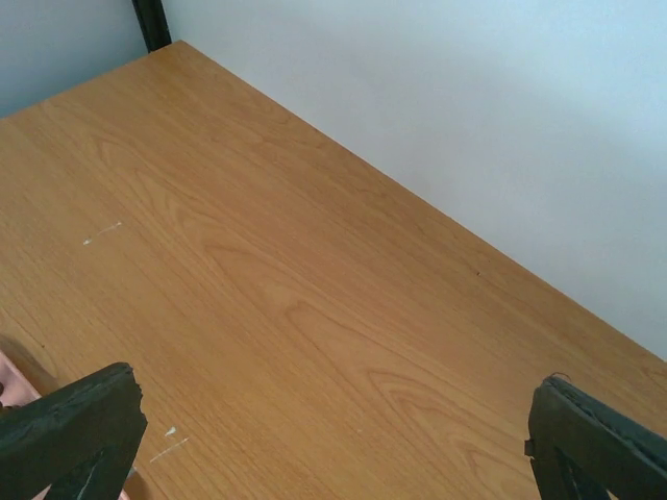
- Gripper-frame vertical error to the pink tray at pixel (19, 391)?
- down by 16.5 centimetres
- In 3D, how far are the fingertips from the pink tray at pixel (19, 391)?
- ~34.0 centimetres
